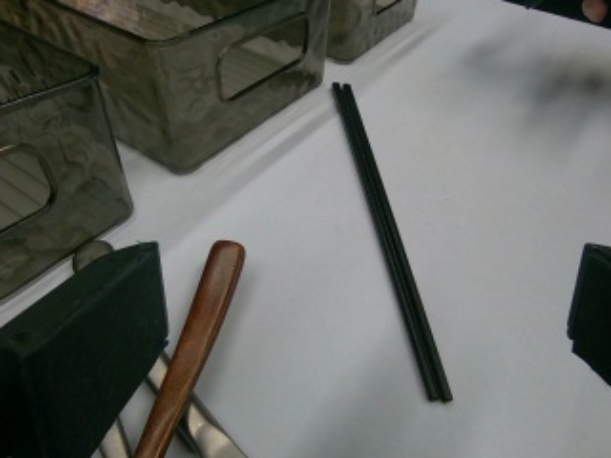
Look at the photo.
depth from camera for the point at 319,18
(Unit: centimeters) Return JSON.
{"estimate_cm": 27.3}
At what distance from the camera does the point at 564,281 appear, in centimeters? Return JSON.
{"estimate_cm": 20.3}
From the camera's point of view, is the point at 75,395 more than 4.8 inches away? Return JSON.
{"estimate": false}
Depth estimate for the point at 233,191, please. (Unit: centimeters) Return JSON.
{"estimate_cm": 23.3}
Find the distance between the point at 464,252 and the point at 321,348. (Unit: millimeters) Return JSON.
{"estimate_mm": 94}
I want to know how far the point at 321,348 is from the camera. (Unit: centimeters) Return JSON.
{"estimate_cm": 17.2}
